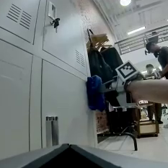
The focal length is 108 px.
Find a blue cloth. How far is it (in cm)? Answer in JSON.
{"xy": [96, 93], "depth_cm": 44.4}
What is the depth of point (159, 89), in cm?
28.2
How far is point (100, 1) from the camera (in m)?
3.652
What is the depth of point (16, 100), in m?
0.195
